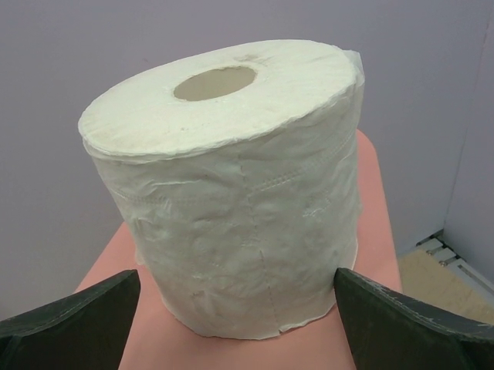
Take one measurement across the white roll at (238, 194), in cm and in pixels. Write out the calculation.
True span ≈ 8.5 cm
Edge pixels: (127, 223), (356, 164)
Span in pixels = sqrt((356 - 127)^2 + (223 - 164)^2) = 236 px
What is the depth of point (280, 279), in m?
0.127
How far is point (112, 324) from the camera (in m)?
0.113
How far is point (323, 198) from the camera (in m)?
0.115
